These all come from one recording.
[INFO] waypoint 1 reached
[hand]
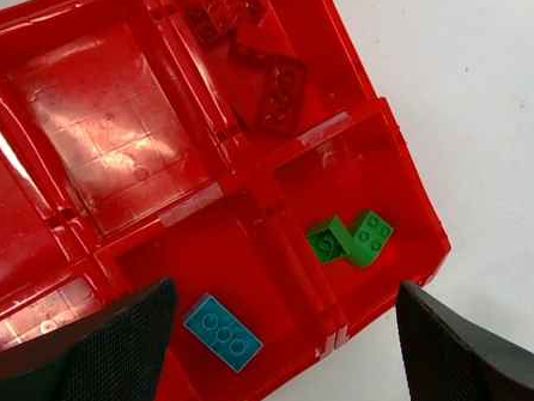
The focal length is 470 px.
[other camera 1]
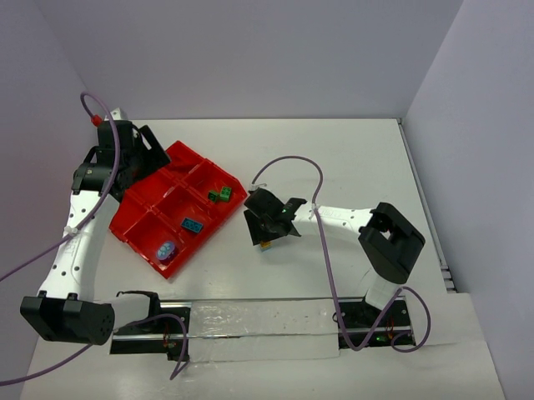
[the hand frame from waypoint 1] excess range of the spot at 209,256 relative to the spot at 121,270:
0.09 metres
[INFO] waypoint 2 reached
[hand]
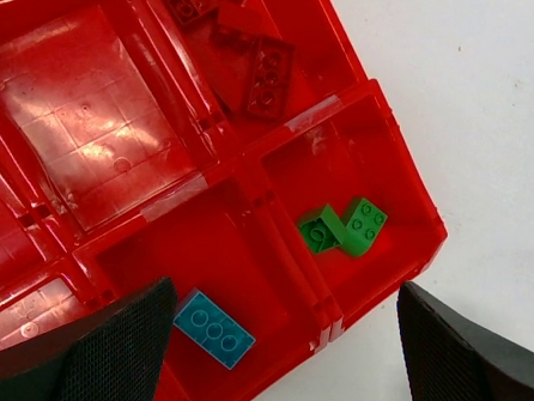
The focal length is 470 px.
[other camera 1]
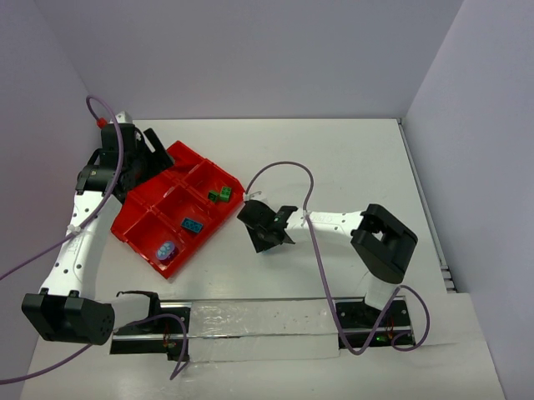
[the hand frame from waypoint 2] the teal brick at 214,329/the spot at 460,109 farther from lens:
the spot at 460,109
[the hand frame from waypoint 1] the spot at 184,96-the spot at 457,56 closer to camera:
the spot at 184,96
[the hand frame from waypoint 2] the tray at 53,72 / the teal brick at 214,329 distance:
0.22 metres
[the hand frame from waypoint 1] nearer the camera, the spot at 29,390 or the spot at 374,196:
the spot at 29,390
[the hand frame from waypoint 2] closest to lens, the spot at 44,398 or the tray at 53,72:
the spot at 44,398
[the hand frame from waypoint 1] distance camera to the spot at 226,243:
0.40 metres
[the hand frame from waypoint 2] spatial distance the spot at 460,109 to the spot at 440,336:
0.42 metres
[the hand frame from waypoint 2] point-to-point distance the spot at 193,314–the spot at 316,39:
0.23 metres
